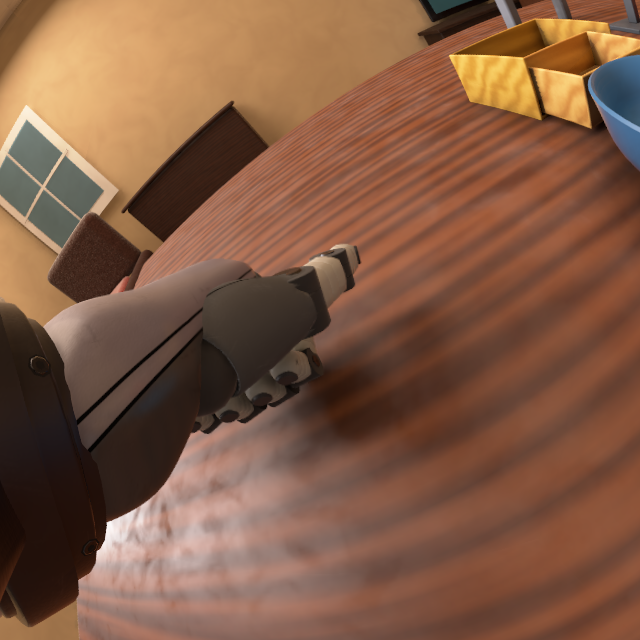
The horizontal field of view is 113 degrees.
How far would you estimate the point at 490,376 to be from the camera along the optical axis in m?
0.12

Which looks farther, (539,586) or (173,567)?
(173,567)

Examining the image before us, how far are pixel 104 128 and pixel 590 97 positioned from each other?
11.647 feet

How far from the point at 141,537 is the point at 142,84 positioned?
338.6cm

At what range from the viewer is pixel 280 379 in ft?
0.41

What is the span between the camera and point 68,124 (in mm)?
2075

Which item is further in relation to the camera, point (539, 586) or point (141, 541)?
point (141, 541)

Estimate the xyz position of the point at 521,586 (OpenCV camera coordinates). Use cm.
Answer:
(6.8, 8.9, 6.7)

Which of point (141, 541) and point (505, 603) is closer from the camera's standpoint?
point (505, 603)

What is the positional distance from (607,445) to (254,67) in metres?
3.32

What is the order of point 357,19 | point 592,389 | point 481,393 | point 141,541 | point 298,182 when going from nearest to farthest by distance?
point 592,389, point 481,393, point 141,541, point 298,182, point 357,19

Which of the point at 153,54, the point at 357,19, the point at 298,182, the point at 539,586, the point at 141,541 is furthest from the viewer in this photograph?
the point at 357,19

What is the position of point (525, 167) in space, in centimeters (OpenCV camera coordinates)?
(13.4, -10.0, 16.5)

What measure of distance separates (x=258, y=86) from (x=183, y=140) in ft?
2.90

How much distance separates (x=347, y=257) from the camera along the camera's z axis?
13.7 cm

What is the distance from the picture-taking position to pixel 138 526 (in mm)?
191

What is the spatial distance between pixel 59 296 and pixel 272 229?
366.3cm

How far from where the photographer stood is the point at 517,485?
0.294 feet

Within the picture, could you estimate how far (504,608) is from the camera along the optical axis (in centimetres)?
6.5

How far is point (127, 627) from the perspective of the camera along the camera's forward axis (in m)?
0.13

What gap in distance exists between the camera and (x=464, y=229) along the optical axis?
0.17 meters

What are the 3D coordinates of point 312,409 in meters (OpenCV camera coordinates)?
(-0.004, 0.047, 0.165)

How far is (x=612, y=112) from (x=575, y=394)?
0.425 feet
